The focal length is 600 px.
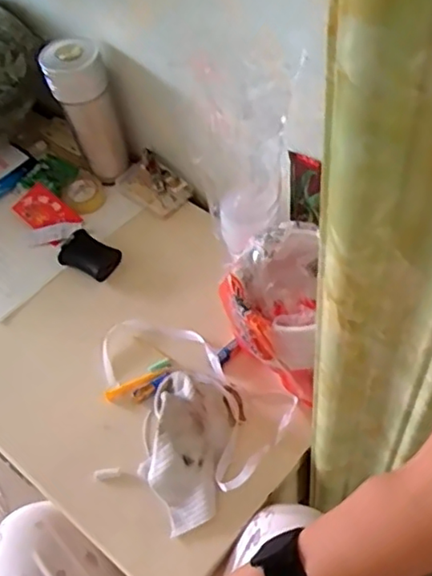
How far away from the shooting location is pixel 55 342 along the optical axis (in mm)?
761

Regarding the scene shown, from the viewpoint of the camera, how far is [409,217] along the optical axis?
0.279 meters

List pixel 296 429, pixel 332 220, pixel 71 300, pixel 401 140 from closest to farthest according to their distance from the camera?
pixel 401 140 < pixel 332 220 < pixel 296 429 < pixel 71 300

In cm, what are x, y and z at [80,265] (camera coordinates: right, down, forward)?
(-16.9, -2.5, 77.7)

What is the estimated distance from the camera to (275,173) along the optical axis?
63.4 cm

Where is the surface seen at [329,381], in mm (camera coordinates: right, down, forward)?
(86, 72, 445)

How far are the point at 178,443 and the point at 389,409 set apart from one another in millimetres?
245

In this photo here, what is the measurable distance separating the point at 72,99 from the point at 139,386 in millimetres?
362

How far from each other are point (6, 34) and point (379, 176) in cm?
68.5

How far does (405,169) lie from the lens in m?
0.258

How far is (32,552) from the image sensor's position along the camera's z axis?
60.8 cm

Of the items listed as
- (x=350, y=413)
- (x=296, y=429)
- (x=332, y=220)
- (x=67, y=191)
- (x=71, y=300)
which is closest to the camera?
(x=332, y=220)

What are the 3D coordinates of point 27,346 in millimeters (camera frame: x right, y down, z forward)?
(-233, 76, 759)

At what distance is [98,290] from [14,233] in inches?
6.42

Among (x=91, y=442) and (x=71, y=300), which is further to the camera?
(x=71, y=300)

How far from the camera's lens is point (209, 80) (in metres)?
0.542

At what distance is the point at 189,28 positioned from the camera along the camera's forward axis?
59.4cm

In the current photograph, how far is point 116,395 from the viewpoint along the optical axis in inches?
26.63

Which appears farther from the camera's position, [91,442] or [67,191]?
[67,191]

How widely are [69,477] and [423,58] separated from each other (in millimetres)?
542

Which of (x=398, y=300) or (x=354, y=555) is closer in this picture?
(x=354, y=555)

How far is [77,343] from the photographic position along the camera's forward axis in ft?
2.485

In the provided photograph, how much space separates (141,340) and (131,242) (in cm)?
15.8
